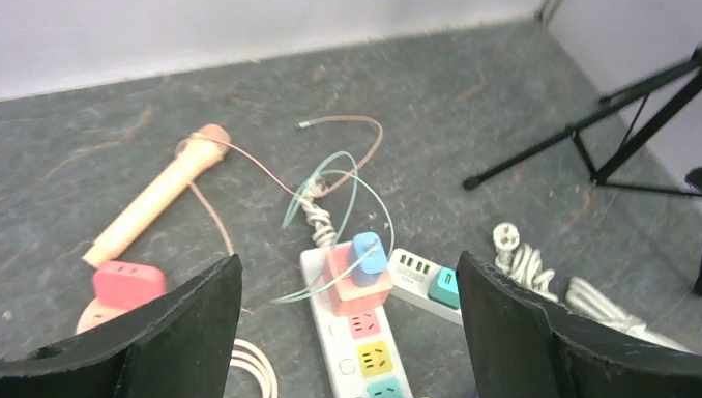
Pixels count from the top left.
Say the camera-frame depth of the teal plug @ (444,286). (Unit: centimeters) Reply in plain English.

Depth: 49.2 centimetres.

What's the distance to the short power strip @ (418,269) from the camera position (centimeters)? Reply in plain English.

Roughly 54.6 centimetres from the viewpoint.

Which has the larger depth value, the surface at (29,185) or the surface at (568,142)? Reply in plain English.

Farther: the surface at (568,142)

